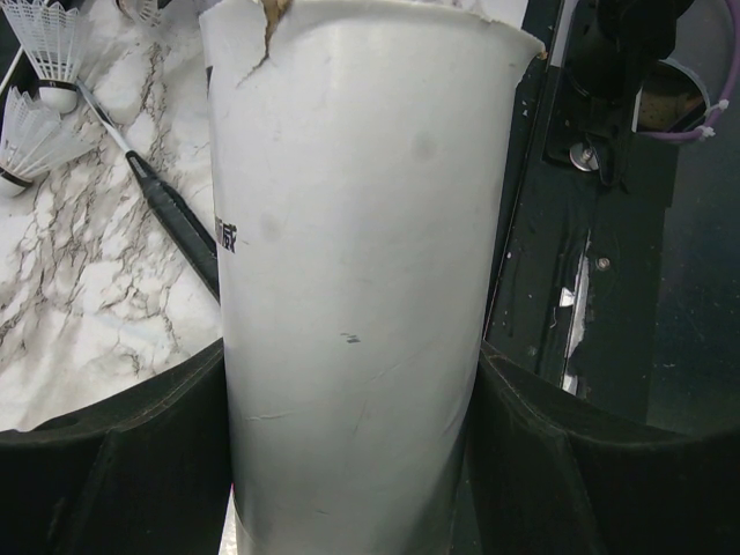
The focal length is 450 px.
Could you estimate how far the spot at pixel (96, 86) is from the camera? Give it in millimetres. 403
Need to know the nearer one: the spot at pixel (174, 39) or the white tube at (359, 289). white tube at (359, 289)
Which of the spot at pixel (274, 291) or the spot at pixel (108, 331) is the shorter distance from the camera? spot at pixel (274, 291)
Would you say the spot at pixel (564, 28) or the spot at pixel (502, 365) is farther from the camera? spot at pixel (564, 28)
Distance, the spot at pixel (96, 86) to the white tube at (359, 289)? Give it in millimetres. 445
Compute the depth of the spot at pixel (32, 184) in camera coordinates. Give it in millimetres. 369
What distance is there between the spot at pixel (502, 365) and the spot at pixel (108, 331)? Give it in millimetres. 318
